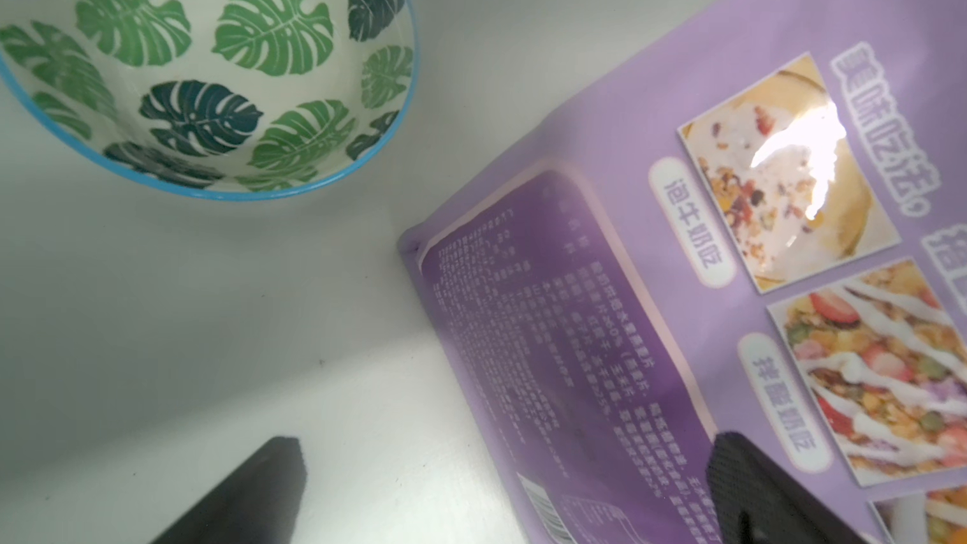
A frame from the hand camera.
sideways offset of the bowl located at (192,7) from fingertips: left: 5.0 inches
EE vertical move in image to aim at the bowl: up
fingertips to the bowl along approach axis: 5.1 inches
